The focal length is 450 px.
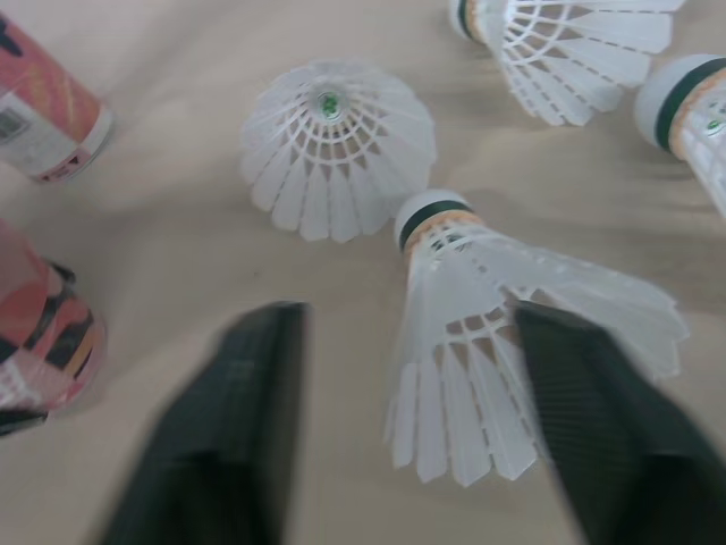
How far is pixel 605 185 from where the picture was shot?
150mm

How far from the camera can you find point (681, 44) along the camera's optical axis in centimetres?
16.7

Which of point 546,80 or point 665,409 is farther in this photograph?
point 546,80

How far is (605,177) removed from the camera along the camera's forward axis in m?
0.152

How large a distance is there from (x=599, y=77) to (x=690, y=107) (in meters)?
0.041

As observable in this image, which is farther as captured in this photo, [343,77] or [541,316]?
[343,77]

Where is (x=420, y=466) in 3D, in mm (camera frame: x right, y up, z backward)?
(14, -48, -111)

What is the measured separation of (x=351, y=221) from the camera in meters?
0.176

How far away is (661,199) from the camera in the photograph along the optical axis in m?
0.140

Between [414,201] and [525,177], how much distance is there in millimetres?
43

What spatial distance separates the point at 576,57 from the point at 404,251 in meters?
0.102

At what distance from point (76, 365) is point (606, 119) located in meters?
0.224

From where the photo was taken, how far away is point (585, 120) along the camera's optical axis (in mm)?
165

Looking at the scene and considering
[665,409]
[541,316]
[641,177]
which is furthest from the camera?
[641,177]

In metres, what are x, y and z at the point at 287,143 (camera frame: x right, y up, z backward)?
(-0.031, 0.052, -0.177)

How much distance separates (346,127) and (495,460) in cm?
12.6

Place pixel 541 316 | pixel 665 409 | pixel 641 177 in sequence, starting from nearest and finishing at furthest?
pixel 665 409, pixel 541 316, pixel 641 177

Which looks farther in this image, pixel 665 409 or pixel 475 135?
pixel 475 135

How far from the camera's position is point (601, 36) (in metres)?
0.166

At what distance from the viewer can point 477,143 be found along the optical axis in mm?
182

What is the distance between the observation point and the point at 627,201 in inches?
5.67

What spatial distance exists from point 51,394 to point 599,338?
7.43 inches

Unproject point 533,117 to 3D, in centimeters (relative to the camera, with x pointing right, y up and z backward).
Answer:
(6.8, 6.3, -17.8)
